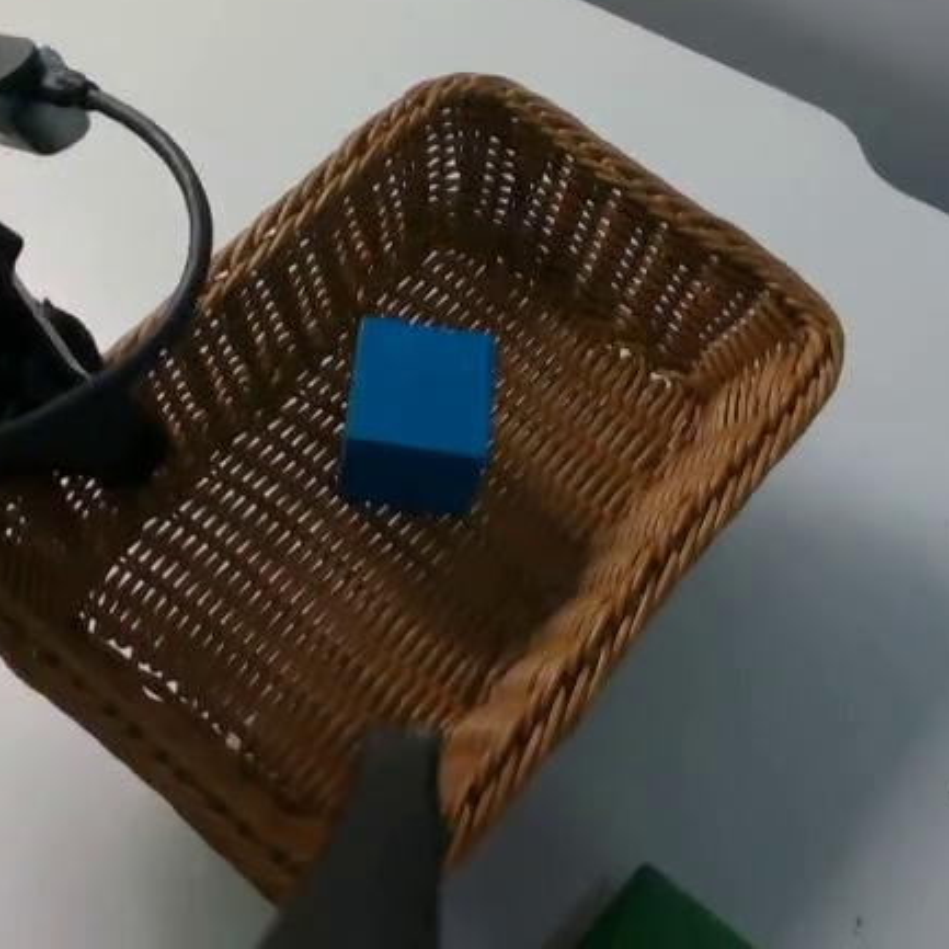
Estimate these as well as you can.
To tow the basket at pixel (231, 621) closer to the centre of the photo, which side of it should the rope be tied to, right or left? right
When the basket at pixel (231, 621) is dragged toward the photo's centre, which side of it leads, left or right? right
